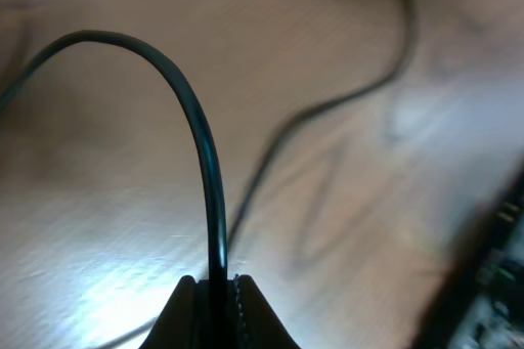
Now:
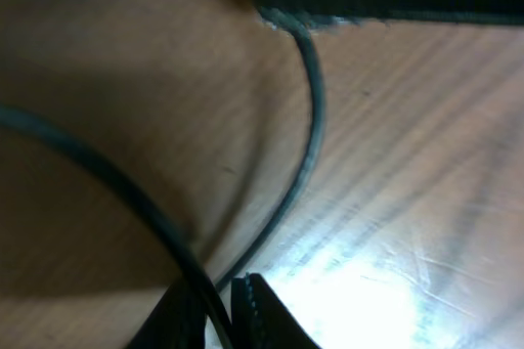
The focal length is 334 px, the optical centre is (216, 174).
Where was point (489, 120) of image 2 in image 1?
[336, 138]
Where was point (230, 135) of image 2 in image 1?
[219, 121]
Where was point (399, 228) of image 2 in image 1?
[295, 188]
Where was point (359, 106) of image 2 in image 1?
[283, 119]
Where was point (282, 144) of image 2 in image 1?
[245, 131]
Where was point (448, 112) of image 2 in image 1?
[320, 130]
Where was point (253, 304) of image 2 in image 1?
on the gripper
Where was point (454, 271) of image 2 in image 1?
[317, 215]
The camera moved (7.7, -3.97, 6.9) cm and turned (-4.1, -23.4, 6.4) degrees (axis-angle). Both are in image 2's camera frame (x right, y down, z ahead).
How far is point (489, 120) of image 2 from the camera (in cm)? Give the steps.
In image 1: (336, 138)
Lens distortion: small
With the camera's turn undone = (336, 138) rotated by (4.1, 23.4, -6.4) degrees = (524, 73)
Parallax in y = 73 − 120 = -47 px
Pixels from centre = 73 − 174 = -101 px
Depth = (focal length × move down − pixels from centre × move ahead) / parallax = (334 × (-3.97) − (-101) × 6.9) / (-47) = (-1325.98 − (-696.9)) / (-47) = -629.08 / (-47) = 13.4 cm
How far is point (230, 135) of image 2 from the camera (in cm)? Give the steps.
In image 1: (219, 121)
Lens distortion: small
With the camera's turn undone = (219, 121) rotated by (4.1, 23.4, -6.4) degrees = (357, 82)
Parallax in x = 357 − 230 = 127 px
Pixels from centre = 357 − 216 = 141 px
Depth = (focal length × move right − pixels from centre × move ahead) / parallax = (334 × 7.7 − 141 × 6.9) / 127 = (2571.8 − 972.9) / 127 = 1598.9 / 127 = 12.6 cm
